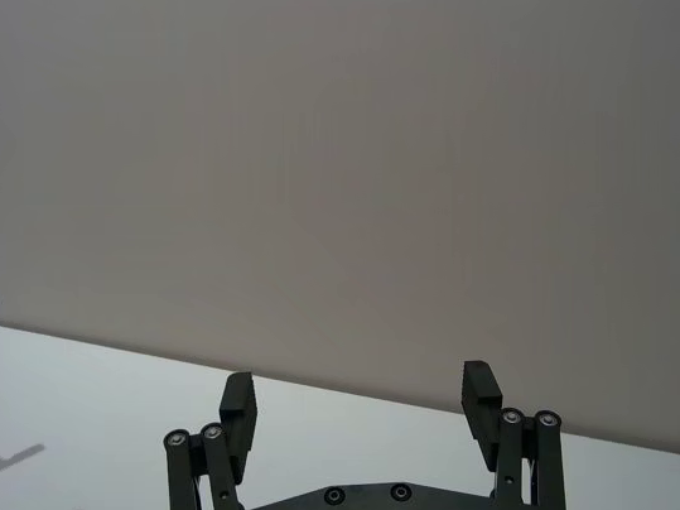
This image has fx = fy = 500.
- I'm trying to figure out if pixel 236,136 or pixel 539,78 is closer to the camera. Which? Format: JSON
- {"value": "pixel 539,78"}
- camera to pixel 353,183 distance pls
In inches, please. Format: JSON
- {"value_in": 14.6}
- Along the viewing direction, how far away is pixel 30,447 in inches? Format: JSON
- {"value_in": 14.9}
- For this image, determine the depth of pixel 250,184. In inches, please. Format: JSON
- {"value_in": 15.5}
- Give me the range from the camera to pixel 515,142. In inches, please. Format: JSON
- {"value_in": 12.9}
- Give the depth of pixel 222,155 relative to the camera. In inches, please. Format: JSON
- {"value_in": 15.3}
